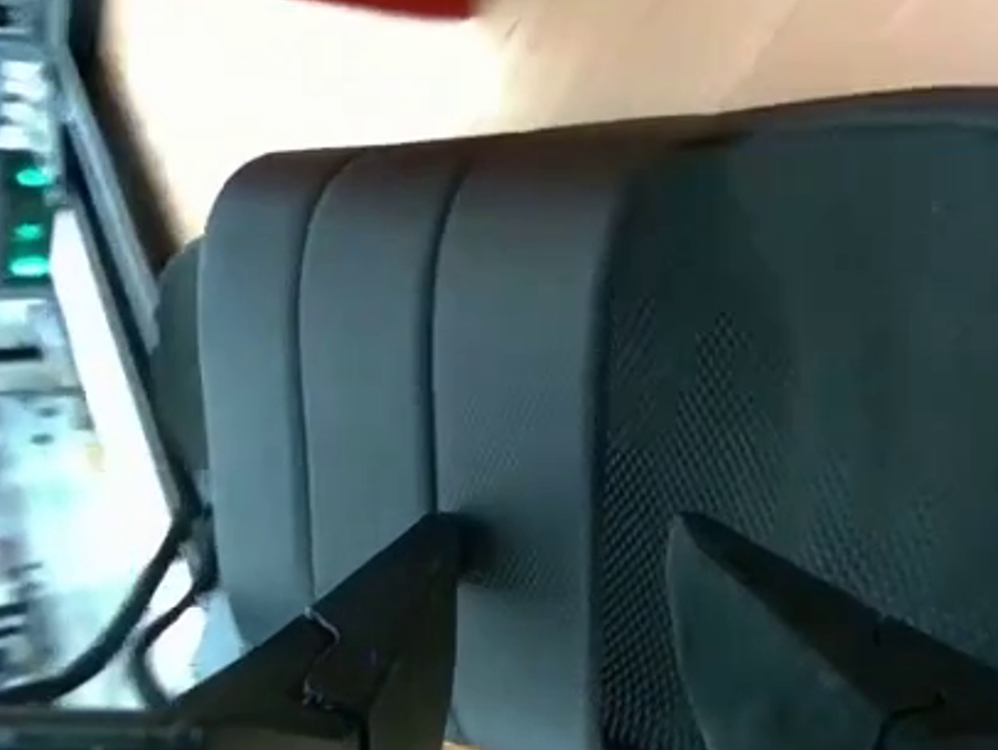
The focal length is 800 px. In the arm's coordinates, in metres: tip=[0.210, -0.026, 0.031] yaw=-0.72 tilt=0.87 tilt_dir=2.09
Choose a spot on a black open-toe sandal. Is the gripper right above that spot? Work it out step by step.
Black open-toe sandal: at (731, 402)
Spot straight below the gripper: (540, 547)
Gap right in the image ~ 0.020 m
Gap up in the image ~ 0.021 m
Image right, in the arm's axes = (cos(yaw), sin(yaw)) = (cos(-0.72), sin(-0.72)) = (0.752, -0.659)
Image up, in the arm's axes = (-sin(yaw), cos(yaw)) = (0.659, 0.752)
Move = gap right * image right + gap up * image up = 0.020 * (0.752, -0.659) + 0.021 * (0.659, 0.752) = (0.029, 0.003) m
Target = tip + move = (0.210, -0.026) + (0.029, 0.003) = (0.239, -0.023) m
Distance to move = sqrt(0.029**2 + 0.003**2) = 0.029 m
Lined up (within 0.02 m)? 0.029 >= 0.02, so no
